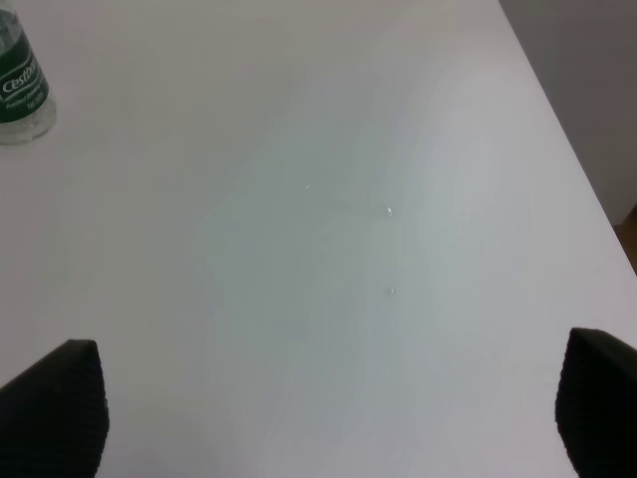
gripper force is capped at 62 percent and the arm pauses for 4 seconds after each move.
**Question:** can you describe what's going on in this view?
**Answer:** the camera is looking down at a mostly empty, pale, smooth table. part of a clear bottle with a green label shows at the top left, and two dark gripper fingers poke in at the bottom corners.

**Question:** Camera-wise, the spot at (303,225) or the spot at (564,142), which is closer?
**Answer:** spot at (303,225)

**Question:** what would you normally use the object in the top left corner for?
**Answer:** it's normally used for holding a drink.

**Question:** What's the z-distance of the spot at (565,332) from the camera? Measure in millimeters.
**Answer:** 362

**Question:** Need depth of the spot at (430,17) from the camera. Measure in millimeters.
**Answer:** 546

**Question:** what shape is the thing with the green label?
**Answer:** it looks like a rounded cylinder, though only part of it is in view.

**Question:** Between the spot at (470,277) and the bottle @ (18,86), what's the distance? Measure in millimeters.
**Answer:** 297

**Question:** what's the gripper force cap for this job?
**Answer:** the gripper force is capped at 62 percent.

